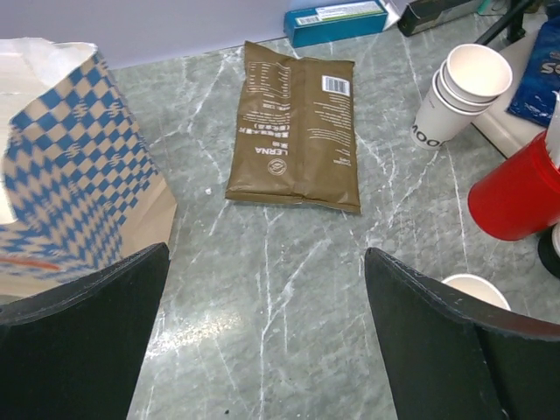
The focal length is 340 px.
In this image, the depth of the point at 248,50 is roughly 570mm.
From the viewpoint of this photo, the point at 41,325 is 70mm away.
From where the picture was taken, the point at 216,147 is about 534mm away.
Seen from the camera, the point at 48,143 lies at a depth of 241mm.
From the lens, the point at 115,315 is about 103mm away.
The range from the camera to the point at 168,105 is 559mm.
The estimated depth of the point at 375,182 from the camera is 530mm.
